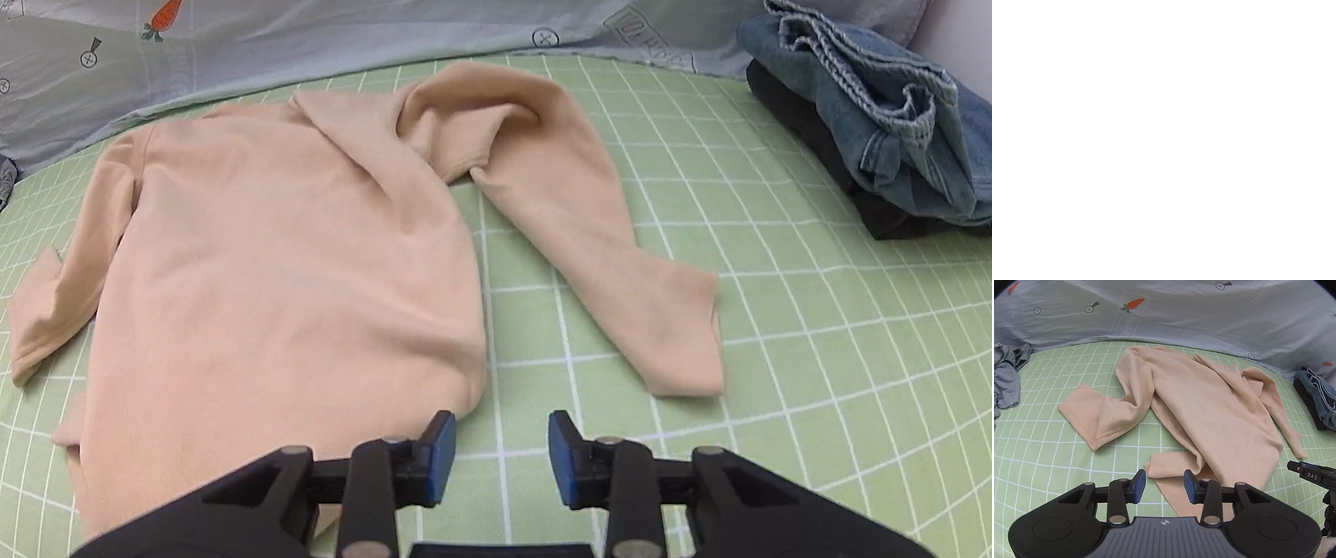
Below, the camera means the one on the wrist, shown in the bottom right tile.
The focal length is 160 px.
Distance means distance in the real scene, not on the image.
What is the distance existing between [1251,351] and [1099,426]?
0.58 m

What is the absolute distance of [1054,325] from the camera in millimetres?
332

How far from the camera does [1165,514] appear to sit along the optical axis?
8.38 inches

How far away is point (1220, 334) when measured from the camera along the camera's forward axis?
0.45 m

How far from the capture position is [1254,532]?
0.153 feet

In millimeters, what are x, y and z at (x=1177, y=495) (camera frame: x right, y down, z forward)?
(19, 89, 228)

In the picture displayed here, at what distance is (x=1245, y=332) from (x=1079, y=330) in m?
0.57

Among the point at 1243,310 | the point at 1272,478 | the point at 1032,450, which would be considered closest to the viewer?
the point at 1032,450

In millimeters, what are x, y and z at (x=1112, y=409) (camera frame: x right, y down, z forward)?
(-87, -44, 254)

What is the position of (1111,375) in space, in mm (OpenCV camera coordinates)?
(-125, -141, 342)

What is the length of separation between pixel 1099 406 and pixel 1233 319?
499 mm

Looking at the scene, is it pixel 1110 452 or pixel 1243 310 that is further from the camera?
pixel 1243 310

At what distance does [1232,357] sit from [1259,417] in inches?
10.70

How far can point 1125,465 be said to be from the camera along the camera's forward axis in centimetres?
24.6

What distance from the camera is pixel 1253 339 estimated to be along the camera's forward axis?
1.437ft

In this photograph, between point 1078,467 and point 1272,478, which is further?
point 1272,478

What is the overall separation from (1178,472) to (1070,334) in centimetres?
53.7

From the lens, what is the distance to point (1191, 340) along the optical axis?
1.519 feet

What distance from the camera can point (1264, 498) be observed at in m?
0.07

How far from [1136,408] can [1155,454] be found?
0.268ft

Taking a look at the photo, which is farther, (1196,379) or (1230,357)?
(1230,357)

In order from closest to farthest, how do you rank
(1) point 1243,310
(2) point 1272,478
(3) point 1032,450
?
(3) point 1032,450
(2) point 1272,478
(1) point 1243,310

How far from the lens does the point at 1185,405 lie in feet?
0.95
